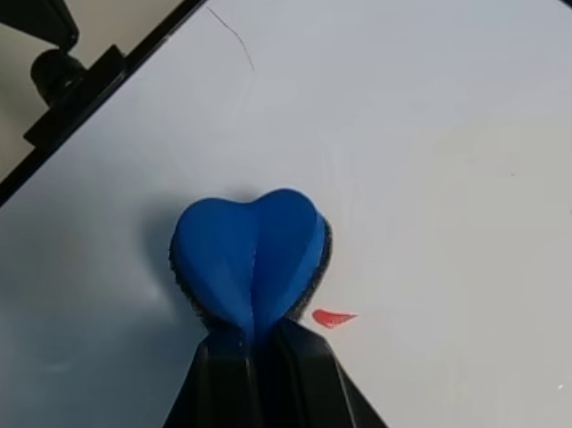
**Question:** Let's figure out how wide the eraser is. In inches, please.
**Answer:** I'd say 1.3 inches.

